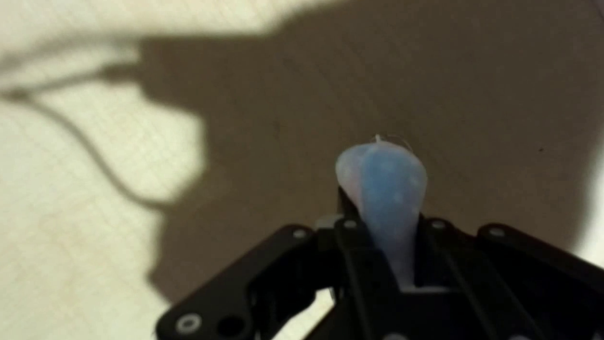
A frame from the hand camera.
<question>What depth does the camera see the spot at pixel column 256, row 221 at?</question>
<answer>23.8 cm</answer>
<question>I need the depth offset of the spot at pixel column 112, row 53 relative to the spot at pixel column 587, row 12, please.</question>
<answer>4.1 cm</answer>
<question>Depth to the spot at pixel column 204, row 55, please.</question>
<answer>22.6 cm</answer>
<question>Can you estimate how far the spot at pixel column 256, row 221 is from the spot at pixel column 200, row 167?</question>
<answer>5.2 cm</answer>
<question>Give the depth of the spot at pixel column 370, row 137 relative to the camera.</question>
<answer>21.9 cm</answer>
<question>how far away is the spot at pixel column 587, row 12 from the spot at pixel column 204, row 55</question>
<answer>22.3 cm</answer>
